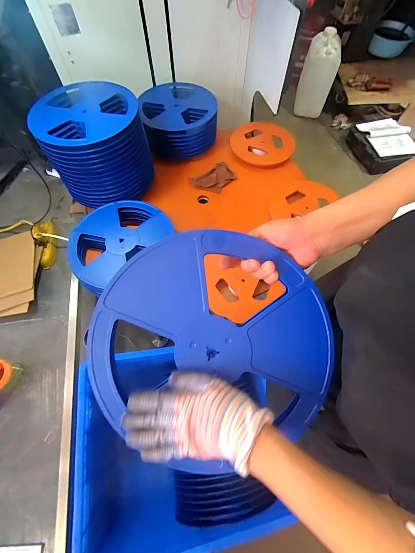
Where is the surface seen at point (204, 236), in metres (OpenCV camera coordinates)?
(-0.004, -0.052, 0.337)

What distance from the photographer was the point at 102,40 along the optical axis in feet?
3.223

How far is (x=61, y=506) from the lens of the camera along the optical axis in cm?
63.4

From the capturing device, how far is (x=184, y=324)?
0.346m

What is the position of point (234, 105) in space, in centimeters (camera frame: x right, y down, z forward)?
(14.5, -90.9, 137.5)

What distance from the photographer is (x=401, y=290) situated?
0.761 ft

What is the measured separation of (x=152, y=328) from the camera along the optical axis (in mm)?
346

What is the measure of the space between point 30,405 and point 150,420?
600mm

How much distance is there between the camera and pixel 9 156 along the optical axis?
1.623m

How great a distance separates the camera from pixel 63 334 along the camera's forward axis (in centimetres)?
81.2

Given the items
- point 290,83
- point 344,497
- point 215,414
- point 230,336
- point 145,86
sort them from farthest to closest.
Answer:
point 290,83 > point 145,86 > point 230,336 > point 215,414 > point 344,497

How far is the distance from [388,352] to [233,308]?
0.563 m

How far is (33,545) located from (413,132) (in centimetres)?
264.6

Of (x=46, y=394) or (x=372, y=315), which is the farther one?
(x=46, y=394)

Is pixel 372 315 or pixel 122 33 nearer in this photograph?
pixel 372 315

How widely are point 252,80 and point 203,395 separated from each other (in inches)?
57.22

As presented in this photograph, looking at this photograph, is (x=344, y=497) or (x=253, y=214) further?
(x=253, y=214)

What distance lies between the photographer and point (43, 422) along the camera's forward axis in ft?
2.327

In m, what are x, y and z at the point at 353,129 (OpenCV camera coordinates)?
(0.989, -0.995, 1.760)

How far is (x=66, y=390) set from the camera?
74.5 cm

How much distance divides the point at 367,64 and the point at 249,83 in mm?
1472

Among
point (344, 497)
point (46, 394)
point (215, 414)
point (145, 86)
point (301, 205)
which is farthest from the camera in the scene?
point (145, 86)

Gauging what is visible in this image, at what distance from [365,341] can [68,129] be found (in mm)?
936
